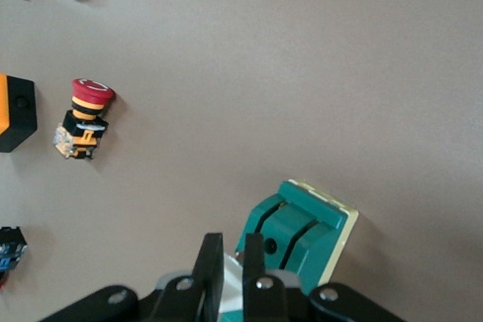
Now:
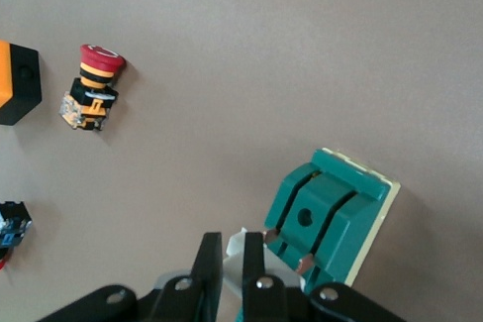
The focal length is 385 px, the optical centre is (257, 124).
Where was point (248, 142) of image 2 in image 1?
[226, 171]
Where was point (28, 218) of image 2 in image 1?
[23, 242]
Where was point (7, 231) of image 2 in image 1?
[3, 255]
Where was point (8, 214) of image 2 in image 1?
[4, 239]
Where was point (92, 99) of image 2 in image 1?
[83, 130]
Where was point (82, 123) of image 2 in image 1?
[74, 152]
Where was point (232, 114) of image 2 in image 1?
[211, 145]
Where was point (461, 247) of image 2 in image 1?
[412, 269]
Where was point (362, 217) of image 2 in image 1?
[320, 244]
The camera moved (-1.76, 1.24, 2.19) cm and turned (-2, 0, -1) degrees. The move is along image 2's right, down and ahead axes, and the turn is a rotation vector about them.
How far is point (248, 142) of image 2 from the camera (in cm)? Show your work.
Same point in image 1: (226, 171)
Lens distortion: small
With the camera's turn undone = (226, 171) rotated by (2, 0, 1) degrees = (225, 157)
Parallax in x = 225 − 248 = -23 px
Pixels from centre = 225 − 257 = -32 px
Depth = (focal length × move right − pixels from centre × move ahead) / parallax = (385 × (-1.76) − (-32) × 2.19) / (-23) = (-677.6 − (-70.08)) / (-23) = -607.52 / (-23) = 26.4 cm
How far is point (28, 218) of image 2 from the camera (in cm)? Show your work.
Same point in image 1: (23, 242)
Lens distortion: small
With the camera's turn undone = (23, 242) rotated by (2, 0, 1) degrees = (23, 223)
Parallax in x = 23 − 28 = -5 px, too small to triangulate
Depth by eye ≈ 42.2 cm
